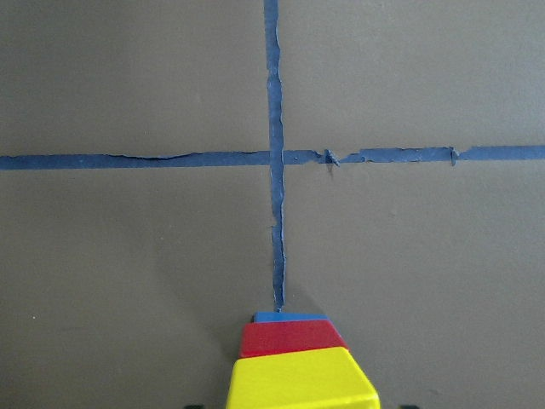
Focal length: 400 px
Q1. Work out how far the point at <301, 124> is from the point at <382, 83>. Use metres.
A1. 0.064 m

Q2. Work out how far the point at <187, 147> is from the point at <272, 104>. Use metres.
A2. 0.066 m

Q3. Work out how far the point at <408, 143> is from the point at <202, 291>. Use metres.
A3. 0.176 m

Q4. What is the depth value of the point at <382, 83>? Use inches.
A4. Estimated at 11.0 in.

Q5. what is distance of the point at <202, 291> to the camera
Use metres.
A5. Estimated at 0.270 m.

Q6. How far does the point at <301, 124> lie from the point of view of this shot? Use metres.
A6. 0.276 m or so.

